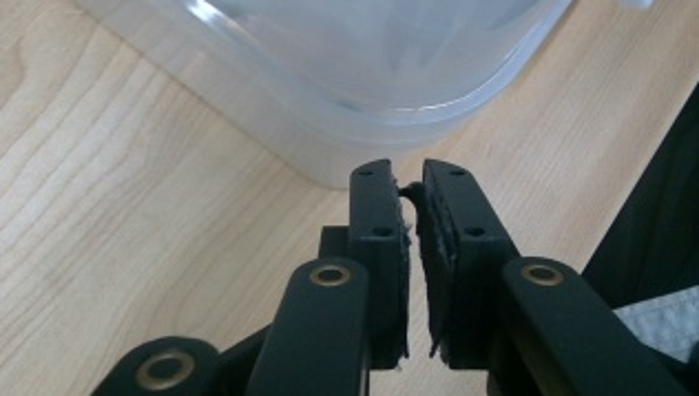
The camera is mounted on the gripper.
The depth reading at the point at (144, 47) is 207 millimeters.
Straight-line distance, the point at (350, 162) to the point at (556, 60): 114 millimeters.
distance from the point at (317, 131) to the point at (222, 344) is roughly 98 millimeters
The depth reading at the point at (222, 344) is 198 millimeters.
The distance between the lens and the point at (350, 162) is 213 millimeters.
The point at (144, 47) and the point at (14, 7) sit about 59 millimeters from each other.
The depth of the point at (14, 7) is 212 millimeters.
